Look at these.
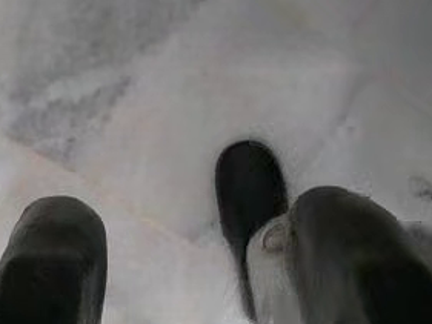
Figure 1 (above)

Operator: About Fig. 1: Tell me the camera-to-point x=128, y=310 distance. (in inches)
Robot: 25.1
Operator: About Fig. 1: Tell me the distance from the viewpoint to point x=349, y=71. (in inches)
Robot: 25.1
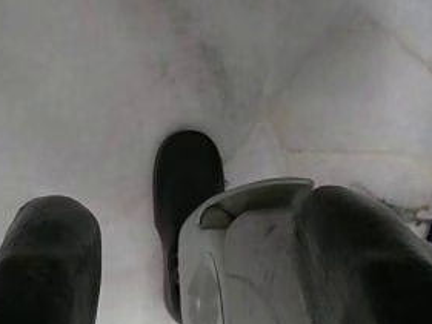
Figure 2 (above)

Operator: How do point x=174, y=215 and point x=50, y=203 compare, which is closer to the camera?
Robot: point x=50, y=203
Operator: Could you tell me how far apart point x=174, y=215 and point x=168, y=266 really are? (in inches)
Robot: 2.2
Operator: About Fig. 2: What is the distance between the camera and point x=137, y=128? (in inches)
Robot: 24.1
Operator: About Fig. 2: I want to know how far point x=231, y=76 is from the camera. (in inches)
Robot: 24.5
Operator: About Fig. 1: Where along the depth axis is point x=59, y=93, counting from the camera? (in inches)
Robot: 24.5
